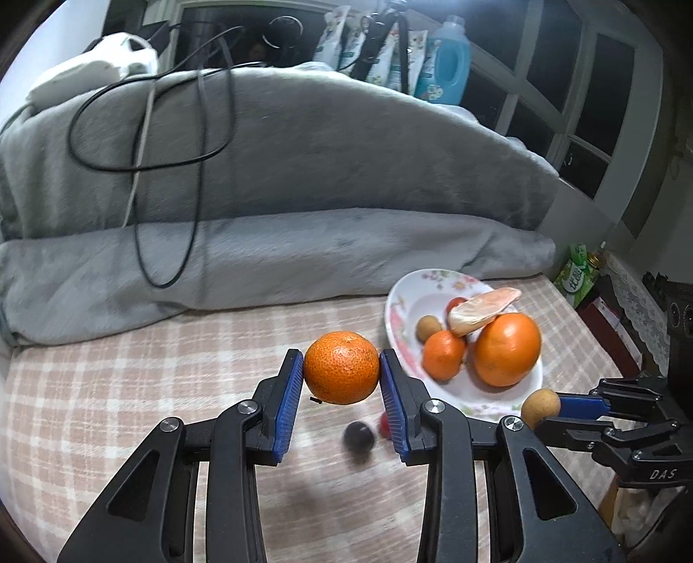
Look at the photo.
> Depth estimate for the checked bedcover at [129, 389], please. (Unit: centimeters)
15 cm
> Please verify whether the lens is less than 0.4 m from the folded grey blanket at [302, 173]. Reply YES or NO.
YES
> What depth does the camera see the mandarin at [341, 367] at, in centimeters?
11 cm
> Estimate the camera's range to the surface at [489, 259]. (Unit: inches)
13 in
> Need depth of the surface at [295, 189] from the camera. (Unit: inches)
9 in
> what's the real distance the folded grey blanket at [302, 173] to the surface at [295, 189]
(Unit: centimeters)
2 cm
